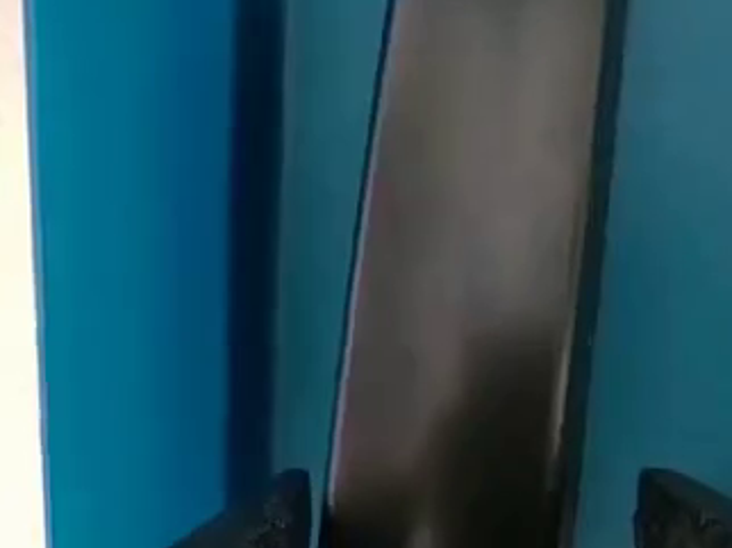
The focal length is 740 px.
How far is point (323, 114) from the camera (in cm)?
14.9
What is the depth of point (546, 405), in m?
0.097
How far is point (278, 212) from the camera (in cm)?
15.5
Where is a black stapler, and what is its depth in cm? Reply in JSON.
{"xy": [460, 287], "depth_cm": 9.9}
